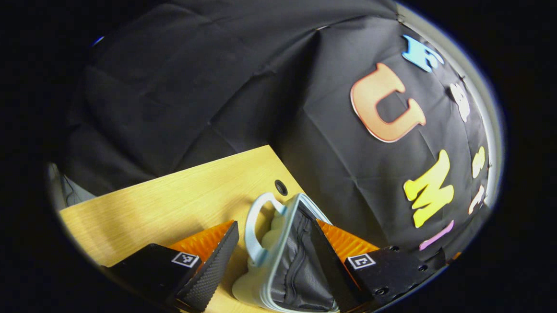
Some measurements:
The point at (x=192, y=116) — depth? 499 millimeters.
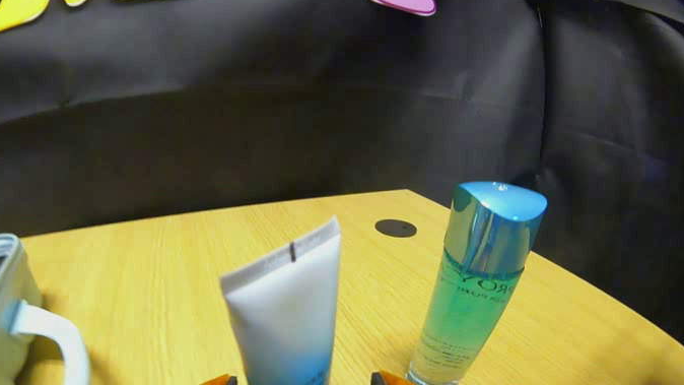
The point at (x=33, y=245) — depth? 281 millimeters.
